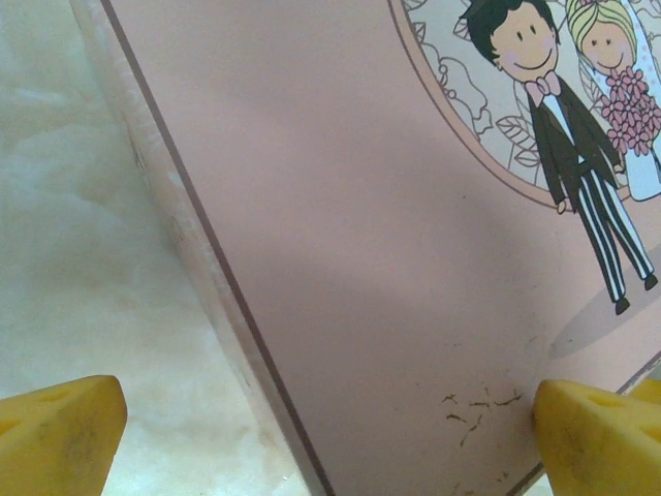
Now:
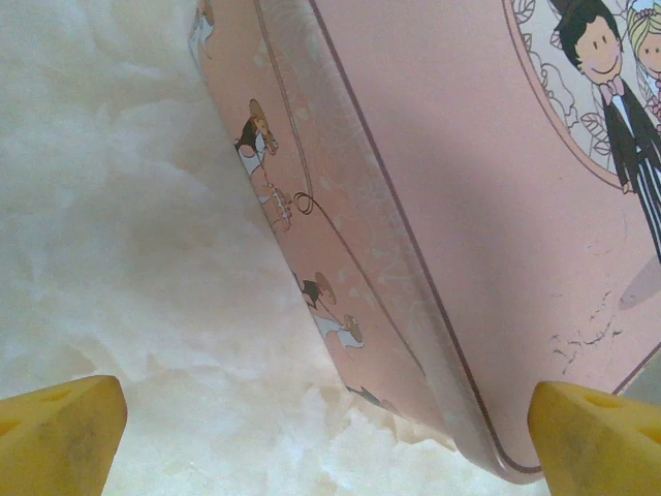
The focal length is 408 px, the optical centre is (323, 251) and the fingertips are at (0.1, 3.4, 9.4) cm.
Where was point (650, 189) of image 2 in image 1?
[597, 207]
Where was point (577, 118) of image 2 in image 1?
[491, 122]
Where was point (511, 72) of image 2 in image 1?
[394, 67]
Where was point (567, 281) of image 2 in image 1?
[470, 326]
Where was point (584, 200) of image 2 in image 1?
[502, 226]
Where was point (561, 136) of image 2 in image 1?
[466, 145]
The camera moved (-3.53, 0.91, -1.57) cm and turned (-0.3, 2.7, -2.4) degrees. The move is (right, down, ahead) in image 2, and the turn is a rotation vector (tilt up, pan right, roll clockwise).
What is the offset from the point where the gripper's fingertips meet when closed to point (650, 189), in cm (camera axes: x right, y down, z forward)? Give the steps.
In image 1: (597, 207)
Lens distortion: small
Corrected for the turn = (597, 207) rotated by (0.3, -2.7, 2.4) degrees = (572, 217)
Shift in x = 572 - 650 = -78 px
Pixels from centre = 572 - 323 = 249 px
Depth = (focal length · move right - pixels from centre · move ahead) / shift = (408 · (-3.53) - 249 · (-1.57)) / (-78) = (-1440.24 - (-390.93)) / (-78) = -1049.31 / (-78) = 13.5 cm
Right of the camera ≈ 11.0 cm
Down from the camera ≈ -2.1 cm
From the fingertips = (right, down, depth) - fingertips = (11.0, -2.1, 13.5) - (0.1, 3.4, 9.4) = (10.9, -5.5, 4.1) cm
Between the fingers? no
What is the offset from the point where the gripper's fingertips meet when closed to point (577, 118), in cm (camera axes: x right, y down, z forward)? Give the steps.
In image 1: (491, 122)
Lens distortion: small
Corrected for the turn = (491, 122) rotated by (0.3, -2.7, 2.4) degrees = (474, 129)
Shift in x = 474 - 577 = -103 px
Pixels from centre = 474 - 323 = 151 px
Depth = (focal length · move right - pixels from centre · move ahead) / shift = (408 · (-3.53) - 151 · (-1.57)) / (-103) = (-1440.24 - (-237.07)) / (-103) = -1203.17 / (-103) = 11.7 cm
Right of the camera = (x - centre x) · depth / focal length = (577 - 323) · 11.7 / 408 = 7.3 cm
Down from the camera = (y - centre y) · depth / focal length = (118 - 251) · 11.7 / 408 = -3.8 cm
From the fingertips = (right, down, depth) - fingertips = (7.3, -3.8, 11.7) - (0.1, 3.4, 9.4) = (7.2, -7.2, 2.3) cm
Between the fingers? no
